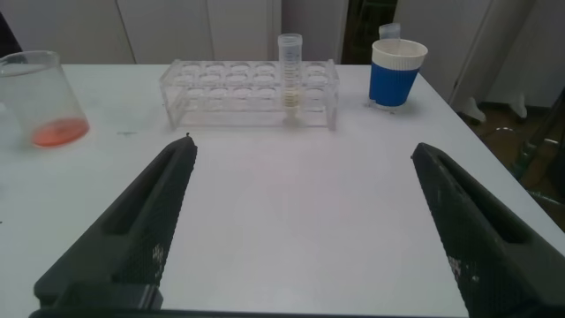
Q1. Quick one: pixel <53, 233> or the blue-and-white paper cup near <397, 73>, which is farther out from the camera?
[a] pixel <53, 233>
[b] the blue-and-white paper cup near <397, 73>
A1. [b]

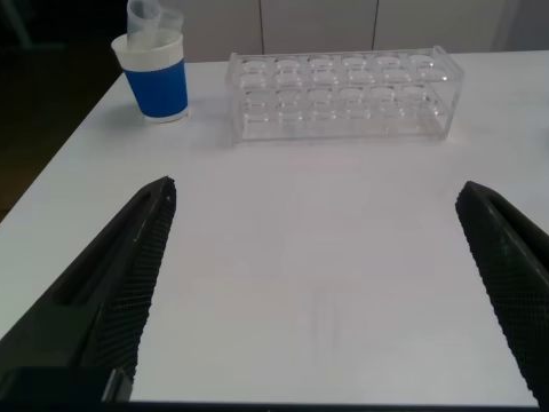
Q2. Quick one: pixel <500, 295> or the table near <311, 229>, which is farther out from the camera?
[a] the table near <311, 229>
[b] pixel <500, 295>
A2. [a]

